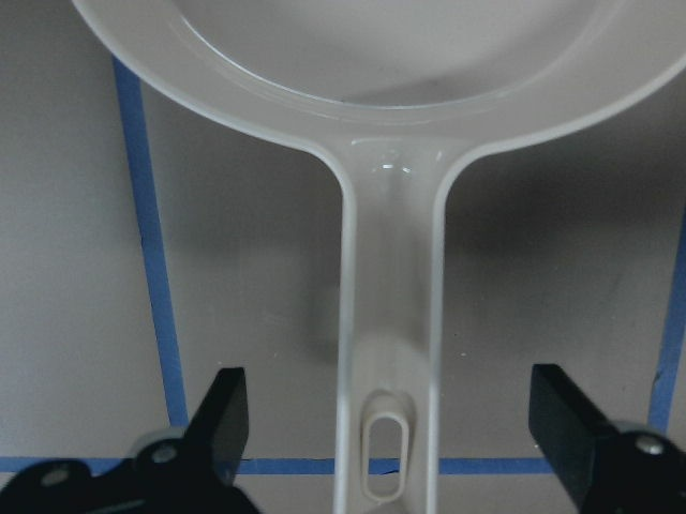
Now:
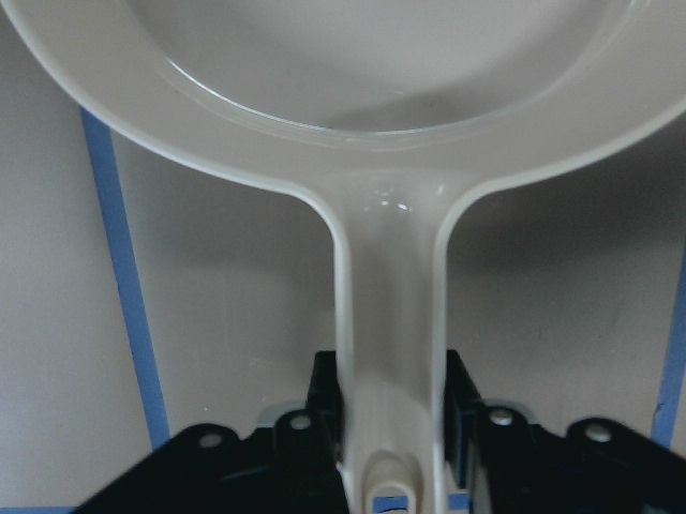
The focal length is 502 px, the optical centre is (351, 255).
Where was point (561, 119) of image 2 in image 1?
[566, 81]
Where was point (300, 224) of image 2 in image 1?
[316, 183]
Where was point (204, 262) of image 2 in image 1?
[223, 218]
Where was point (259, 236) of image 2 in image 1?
[277, 193]
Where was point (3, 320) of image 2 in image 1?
[30, 270]
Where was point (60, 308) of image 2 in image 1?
[85, 260]
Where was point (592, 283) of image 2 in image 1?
[594, 248]
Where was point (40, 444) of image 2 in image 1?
[58, 395]
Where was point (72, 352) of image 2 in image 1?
[94, 304]
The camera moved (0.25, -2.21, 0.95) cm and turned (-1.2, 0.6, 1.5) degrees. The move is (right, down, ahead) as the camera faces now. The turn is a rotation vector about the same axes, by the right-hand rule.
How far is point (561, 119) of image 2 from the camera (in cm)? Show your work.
In image 1: (566, 81)
Lens distortion: small
Without the rotation = (566, 81) rotated by (1.2, -0.6, -1.5) degrees = (557, 64)
Parallax in y = 64 - 119 = -55 px
Pixels from centre = 64 - 255 = -191 px
Depth = (focal length × move down - pixels from centre × move ahead) / parallax = (502 × (-2.21) - (-191) × 0.95) / (-55) = (-1109.42 - (-181.45)) / (-55) = -927.97 / (-55) = 16.9 cm
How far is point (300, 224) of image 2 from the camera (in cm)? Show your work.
In image 1: (316, 183)
Lens distortion: small
Without the rotation = (316, 183) rotated by (1.2, -0.6, -1.5) degrees = (309, 173)
Parallax in y = 173 - 224 = -51 px
Pixels from centre = 173 - 255 = -82 px
Depth = (focal length × move down - pixels from centre × move ahead) / parallax = (502 × (-2.21) - (-82) × 0.95) / (-51) = (-1109.42 - (-77.9)) / (-51) = -1031.52 / (-51) = 20.2 cm
